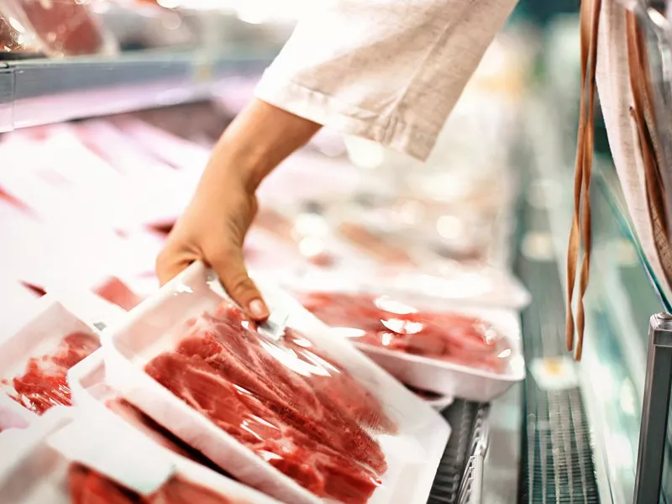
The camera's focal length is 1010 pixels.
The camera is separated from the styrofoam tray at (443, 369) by 83.4 cm.
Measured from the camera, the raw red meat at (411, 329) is 90.5 cm away.
